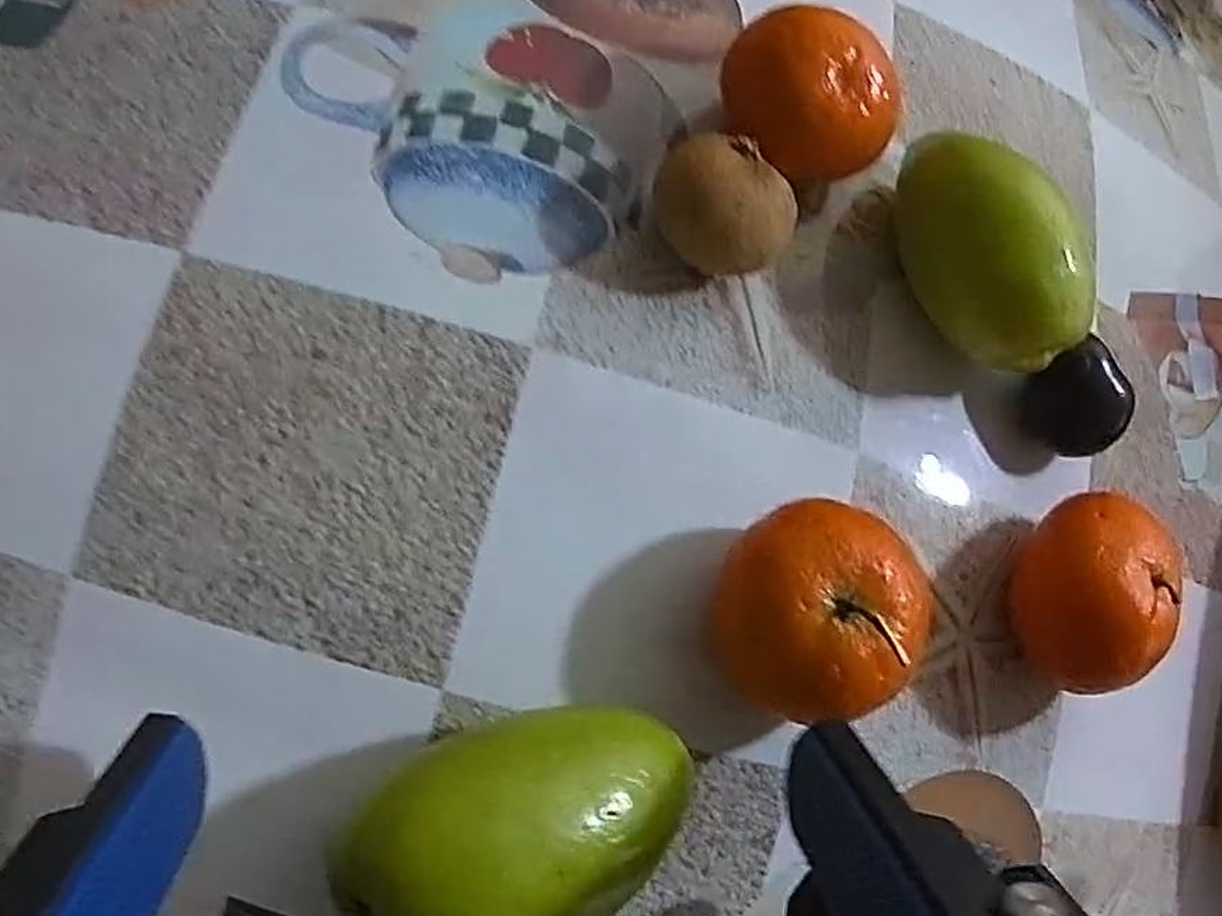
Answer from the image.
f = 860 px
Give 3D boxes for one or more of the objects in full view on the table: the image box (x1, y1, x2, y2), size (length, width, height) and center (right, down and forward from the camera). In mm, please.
1. green mango: [892, 133, 1096, 373], [46, 33, 34], [72, -39, 158] mm

